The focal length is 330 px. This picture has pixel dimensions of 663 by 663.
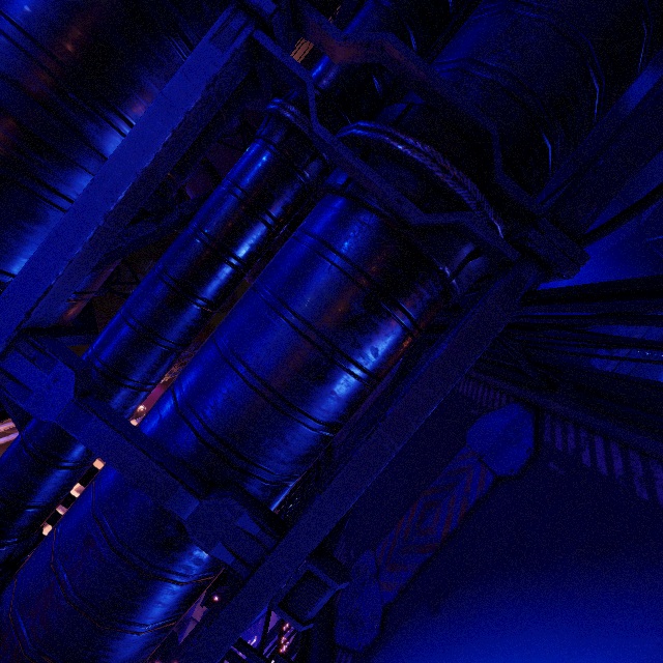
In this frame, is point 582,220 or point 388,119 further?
point 388,119

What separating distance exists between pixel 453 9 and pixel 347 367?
3428mm

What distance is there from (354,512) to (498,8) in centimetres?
577

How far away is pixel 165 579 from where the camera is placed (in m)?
2.34

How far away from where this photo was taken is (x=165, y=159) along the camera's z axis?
6.44ft

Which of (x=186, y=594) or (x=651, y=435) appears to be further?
(x=186, y=594)

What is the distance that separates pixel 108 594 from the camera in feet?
7.48

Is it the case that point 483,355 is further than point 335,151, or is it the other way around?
point 483,355

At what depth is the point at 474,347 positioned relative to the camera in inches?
76.3

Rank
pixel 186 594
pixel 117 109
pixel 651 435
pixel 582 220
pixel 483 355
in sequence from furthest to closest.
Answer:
pixel 483 355 → pixel 186 594 → pixel 117 109 → pixel 651 435 → pixel 582 220

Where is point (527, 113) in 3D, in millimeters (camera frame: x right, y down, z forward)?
(1270, -1411, 2145)

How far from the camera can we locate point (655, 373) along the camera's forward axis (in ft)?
45.4

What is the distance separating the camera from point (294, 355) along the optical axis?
221cm

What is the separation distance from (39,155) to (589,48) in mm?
3705

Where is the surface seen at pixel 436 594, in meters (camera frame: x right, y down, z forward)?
(0.89, 2.23, 2.82)

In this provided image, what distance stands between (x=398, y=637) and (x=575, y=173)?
4.41 metres

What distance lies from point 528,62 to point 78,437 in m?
3.61

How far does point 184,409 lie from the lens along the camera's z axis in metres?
2.33

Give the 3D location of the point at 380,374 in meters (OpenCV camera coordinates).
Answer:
(0.37, 0.33, 2.51)

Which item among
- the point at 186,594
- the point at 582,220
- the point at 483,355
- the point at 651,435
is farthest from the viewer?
the point at 483,355

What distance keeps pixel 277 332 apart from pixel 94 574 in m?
2.08

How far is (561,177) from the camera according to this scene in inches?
536

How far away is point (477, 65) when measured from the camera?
2.21 meters
